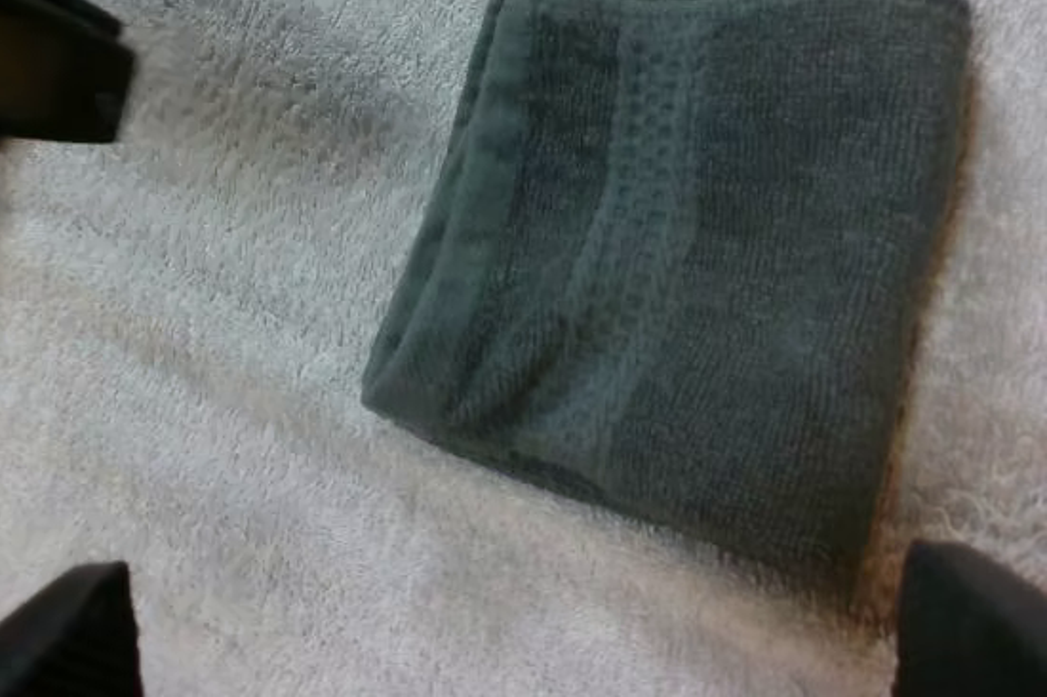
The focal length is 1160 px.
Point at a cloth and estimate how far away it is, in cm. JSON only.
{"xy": [651, 315], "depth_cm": 31.9}
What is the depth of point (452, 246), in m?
0.348
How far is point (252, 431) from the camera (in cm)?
38.1
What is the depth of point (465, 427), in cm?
33.6
